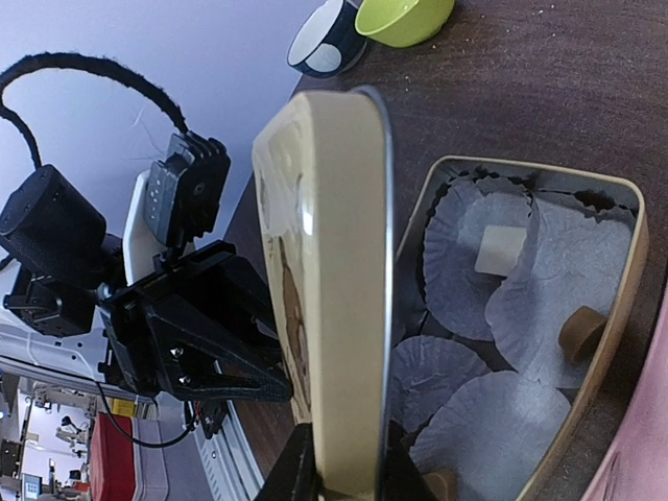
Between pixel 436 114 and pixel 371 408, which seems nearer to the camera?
pixel 371 408

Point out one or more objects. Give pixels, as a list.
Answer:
- box (623,287)

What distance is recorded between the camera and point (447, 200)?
0.195 metres

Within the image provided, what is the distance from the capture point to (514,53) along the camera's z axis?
21.7cm

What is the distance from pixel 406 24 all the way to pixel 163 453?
30.46 inches

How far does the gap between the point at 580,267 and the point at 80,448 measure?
418.4 centimetres

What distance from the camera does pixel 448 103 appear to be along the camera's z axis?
10.19 inches

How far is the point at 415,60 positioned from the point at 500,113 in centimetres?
13.3

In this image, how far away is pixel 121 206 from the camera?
0.511 m

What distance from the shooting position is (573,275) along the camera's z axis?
15.4cm

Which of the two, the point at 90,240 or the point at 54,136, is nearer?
the point at 90,240

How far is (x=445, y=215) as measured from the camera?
19.8 centimetres

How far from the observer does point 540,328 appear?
0.513 feet

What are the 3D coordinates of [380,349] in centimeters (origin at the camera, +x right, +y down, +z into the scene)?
(0.7, 1.7, 5.8)

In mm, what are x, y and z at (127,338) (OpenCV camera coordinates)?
(-115, 49, 166)

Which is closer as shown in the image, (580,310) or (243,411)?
(580,310)

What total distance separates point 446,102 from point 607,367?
8.80 inches

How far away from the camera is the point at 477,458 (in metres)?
0.157
